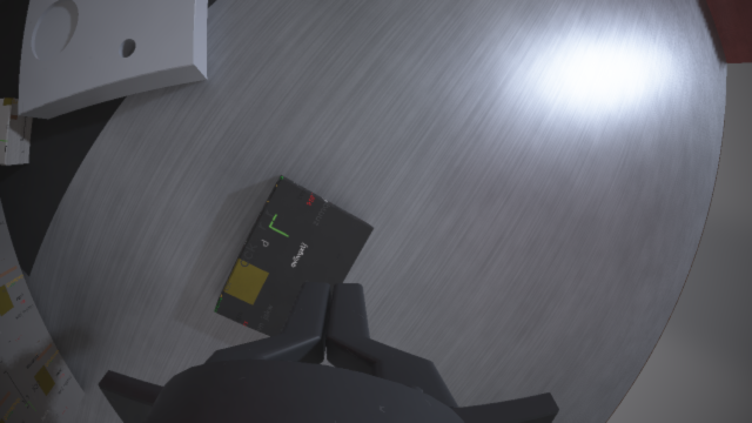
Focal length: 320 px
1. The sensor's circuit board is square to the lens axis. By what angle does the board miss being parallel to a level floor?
21 deg
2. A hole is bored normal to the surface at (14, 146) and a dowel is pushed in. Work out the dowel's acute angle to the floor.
0 deg
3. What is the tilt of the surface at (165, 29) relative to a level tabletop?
0 deg
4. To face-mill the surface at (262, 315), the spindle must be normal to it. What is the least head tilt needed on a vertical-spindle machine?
0 deg
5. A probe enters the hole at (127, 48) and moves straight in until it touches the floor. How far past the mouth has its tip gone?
1.1 cm
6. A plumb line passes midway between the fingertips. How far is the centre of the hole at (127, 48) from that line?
13.2 cm
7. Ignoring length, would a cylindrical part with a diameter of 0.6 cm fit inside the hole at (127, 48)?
Yes
